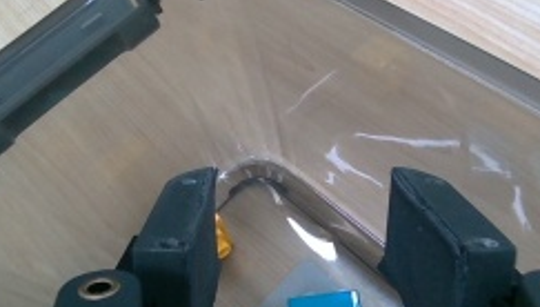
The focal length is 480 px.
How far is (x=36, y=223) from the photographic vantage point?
208 millimetres

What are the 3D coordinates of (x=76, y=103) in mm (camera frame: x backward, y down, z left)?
(-194, -20, 78)

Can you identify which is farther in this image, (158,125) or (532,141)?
(158,125)

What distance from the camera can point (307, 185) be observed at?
260 millimetres

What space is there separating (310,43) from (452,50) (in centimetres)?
5.6

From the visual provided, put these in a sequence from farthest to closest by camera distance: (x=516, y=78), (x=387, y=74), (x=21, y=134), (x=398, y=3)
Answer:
(x=398, y=3)
(x=21, y=134)
(x=387, y=74)
(x=516, y=78)

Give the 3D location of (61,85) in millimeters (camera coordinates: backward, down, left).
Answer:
(-186, -26, 80)

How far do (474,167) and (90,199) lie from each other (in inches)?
6.53

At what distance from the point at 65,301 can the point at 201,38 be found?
162 millimetres

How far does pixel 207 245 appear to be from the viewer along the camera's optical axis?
85 millimetres

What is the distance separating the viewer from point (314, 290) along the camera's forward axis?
23.1cm

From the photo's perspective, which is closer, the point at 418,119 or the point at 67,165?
the point at 418,119

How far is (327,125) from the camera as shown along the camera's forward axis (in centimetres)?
20.9

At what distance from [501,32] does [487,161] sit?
0.182 metres

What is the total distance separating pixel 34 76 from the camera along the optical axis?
177 mm

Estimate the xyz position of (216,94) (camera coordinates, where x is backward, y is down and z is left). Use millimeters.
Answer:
(-237, -28, 26)

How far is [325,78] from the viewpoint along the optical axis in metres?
0.185

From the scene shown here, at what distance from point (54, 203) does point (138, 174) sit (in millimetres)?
43

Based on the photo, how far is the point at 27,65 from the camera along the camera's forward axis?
0.571 ft

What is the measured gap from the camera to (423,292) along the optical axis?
82 mm

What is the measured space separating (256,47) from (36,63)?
8.6 centimetres

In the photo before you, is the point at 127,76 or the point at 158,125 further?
the point at 158,125

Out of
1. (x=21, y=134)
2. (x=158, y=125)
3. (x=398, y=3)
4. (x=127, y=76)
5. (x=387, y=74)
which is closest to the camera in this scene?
(x=387, y=74)
